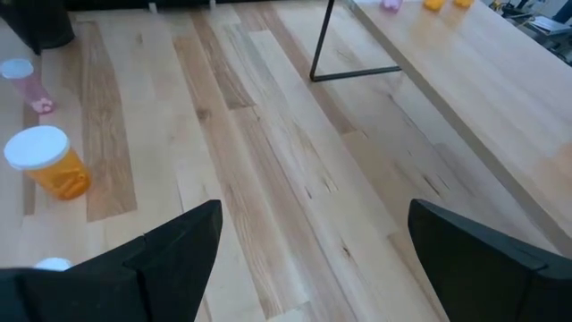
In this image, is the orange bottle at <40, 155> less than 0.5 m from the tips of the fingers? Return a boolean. True
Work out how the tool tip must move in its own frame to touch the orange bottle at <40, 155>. 0.224 m to the left, then 0.025 m down, then 0.135 m forward
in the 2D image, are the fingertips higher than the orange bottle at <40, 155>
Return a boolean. False
